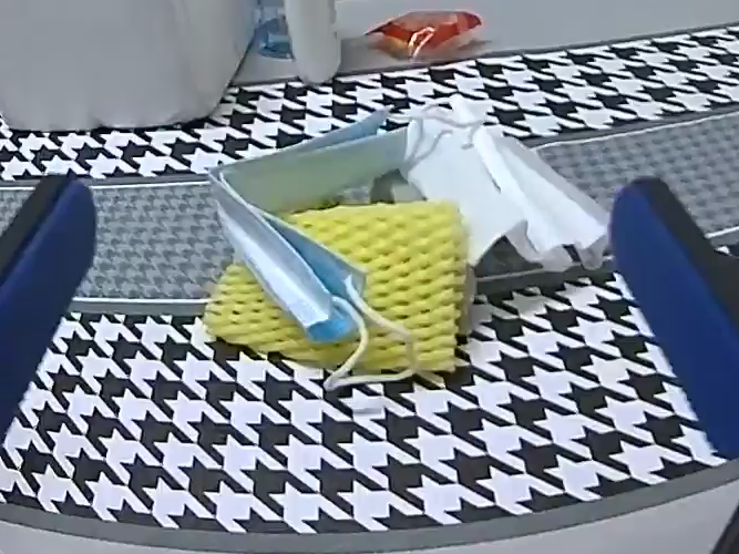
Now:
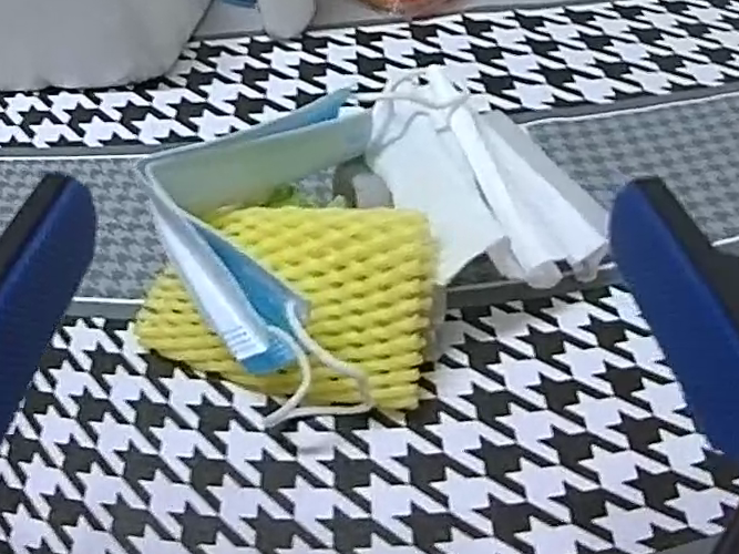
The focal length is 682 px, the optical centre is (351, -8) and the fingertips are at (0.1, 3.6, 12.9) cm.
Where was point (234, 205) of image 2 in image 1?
[290, 210]
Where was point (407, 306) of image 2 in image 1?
[444, 281]
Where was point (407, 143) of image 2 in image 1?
[436, 158]
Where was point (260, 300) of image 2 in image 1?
[323, 276]
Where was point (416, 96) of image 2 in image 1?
[442, 117]
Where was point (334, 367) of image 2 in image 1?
[388, 329]
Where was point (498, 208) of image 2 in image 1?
[516, 204]
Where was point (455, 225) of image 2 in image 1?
[481, 217]
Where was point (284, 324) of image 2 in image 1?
[344, 294]
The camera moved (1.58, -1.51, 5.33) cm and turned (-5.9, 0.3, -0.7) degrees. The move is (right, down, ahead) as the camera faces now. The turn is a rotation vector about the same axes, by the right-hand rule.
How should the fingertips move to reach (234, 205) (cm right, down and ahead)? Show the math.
Match in image 1: (290, 210)
Lens distortion: small
With the camera's turn undone = (290, 210) rotated by (5.9, -0.3, 0.7) degrees = (286, 134)
Disparity in y = 134 - 205 = -71 px
Pixels from centre = 134 - (-8) = 142 px
Depth = (focal length · move down - pixels from centre · move ahead) / disparity = (682 · (-1.51) - 142 · 5.33) / (-71) = (-1029.82 - 756.86) / (-71) = -1786.68 / (-71) = 25.2 cm
Right of the camera ≈ -4.5 cm
Down from the camera ≈ 8.3 cm
Offset = (right, down, depth) - fingertips = (-4.5, 8.3, 25.2) - (0.1, 3.6, 12.9) = (-4.6, 4.7, 12.3) cm
Would closing now pinch that exact spot? no
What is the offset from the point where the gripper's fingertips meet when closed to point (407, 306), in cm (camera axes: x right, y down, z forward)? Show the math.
Match in image 1: (444, 281)
Lens distortion: significant, but it mostly cancels in the depth
With the camera's turn undone = (444, 281) rotated by (5.9, -0.3, 0.7) degrees = (434, 202)
Disparity in y = 202 - 306 = -104 px
Pixels from centre = 202 - (-8) = 210 px
Depth = (focal length · move down - pixels from centre · move ahead) / disparity = (682 · (-1.51) - 210 · 5.33) / (-104) = (-1029.82 - 1119.3) / (-104) = -2149.12 / (-104) = 20.7 cm
Right of the camera ≈ 1.8 cm
Down from the camera ≈ 10.3 cm
Offset = (right, down, depth) - fingertips = (1.8, 10.3, 20.7) - (0.1, 3.6, 12.9) = (1.7, 6.7, 7.8) cm
Would closing now pinch that exact spot? no
